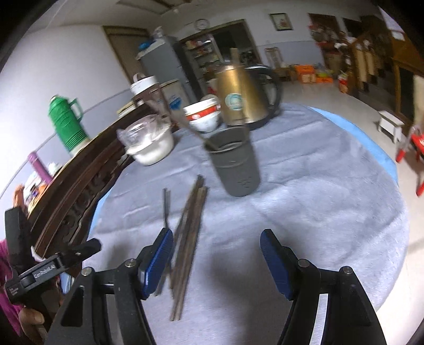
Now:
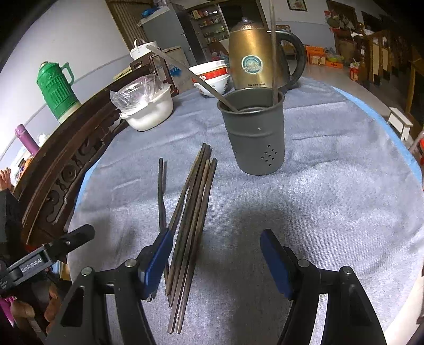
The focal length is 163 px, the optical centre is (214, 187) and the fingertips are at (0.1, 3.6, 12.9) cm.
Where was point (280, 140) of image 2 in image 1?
[252, 167]
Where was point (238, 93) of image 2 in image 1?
[217, 134]
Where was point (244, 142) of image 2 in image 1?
[226, 172]
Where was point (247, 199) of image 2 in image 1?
[230, 215]
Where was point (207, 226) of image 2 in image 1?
[201, 237]
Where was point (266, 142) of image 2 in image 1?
[242, 170]
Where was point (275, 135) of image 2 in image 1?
[248, 164]
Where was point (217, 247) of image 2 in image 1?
[208, 252]
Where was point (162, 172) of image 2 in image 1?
[165, 199]
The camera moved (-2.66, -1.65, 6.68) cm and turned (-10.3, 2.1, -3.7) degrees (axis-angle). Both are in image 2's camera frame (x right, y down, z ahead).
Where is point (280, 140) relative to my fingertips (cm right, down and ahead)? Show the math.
Same point in image 1: (252, 167)
Lens distortion: too large to triangulate
Estimated depth: about 18.8 cm
Right of the camera: about 8.2 cm
Down from the camera: about -5.8 cm
Offset = (right, down, depth) - fingertips = (8.2, -5.8, 18.8) - (0.1, 3.6, 12.9) = (8.1, -9.4, 5.9) cm
Is that point where the fingertips would close? no
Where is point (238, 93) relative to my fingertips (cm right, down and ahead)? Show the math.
Same point in image 1: (217, 134)
Lens distortion: too large to triangulate
Estimated depth: about 19.3 cm
Right of the camera: about 3.2 cm
Down from the camera: about -12.6 cm
Offset = (right, down, depth) - fingertips = (3.2, -12.6, 19.3) - (0.1, 3.6, 12.9) = (3.1, -16.2, 6.4) cm
Is that point where the fingertips would close? no
